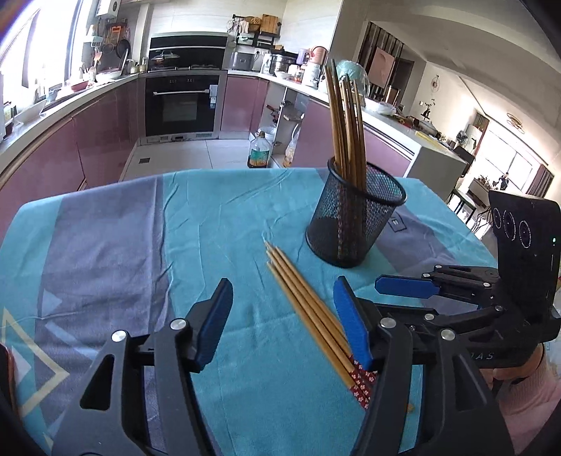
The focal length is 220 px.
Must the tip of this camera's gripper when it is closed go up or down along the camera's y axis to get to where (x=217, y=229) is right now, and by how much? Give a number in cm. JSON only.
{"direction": "up", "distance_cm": 3.1}

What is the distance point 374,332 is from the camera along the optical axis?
70mm

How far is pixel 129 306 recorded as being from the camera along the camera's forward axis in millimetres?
141

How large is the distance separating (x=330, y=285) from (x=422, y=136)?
1019 millimetres

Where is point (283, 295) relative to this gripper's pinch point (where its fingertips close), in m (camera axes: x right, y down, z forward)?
(0.001, 0.029, 0.061)

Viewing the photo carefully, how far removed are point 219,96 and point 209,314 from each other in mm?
2254

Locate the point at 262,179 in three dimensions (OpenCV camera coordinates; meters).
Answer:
(-0.031, -0.071, 0.321)

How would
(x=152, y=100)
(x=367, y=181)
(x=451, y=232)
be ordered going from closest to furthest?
(x=367, y=181) → (x=451, y=232) → (x=152, y=100)

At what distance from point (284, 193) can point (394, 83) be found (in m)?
4.160

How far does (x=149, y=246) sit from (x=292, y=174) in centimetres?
24.3

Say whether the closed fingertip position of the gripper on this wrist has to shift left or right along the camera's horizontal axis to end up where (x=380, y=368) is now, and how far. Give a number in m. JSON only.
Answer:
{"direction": "right", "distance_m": 0.035}

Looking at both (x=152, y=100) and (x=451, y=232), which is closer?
(x=451, y=232)

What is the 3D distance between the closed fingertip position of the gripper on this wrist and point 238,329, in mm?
66

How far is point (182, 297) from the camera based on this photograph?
16.4 centimetres

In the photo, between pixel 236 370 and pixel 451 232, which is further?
pixel 451 232

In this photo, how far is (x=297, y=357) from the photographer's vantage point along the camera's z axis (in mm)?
149

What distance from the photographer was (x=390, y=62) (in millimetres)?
2470

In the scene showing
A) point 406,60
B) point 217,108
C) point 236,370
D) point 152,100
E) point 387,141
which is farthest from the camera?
point 406,60

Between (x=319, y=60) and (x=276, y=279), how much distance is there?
1.777 metres

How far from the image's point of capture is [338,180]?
18.4 centimetres

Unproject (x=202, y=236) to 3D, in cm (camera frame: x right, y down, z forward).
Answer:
(-8.5, 1.1, 21.9)

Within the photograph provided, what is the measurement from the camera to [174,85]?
1.530 metres

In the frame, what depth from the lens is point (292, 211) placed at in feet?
0.941

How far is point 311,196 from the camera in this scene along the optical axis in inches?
12.63

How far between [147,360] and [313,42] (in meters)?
2.158

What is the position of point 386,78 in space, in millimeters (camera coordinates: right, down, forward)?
(1745, -2485, 2685)

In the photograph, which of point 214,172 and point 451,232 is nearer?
point 214,172
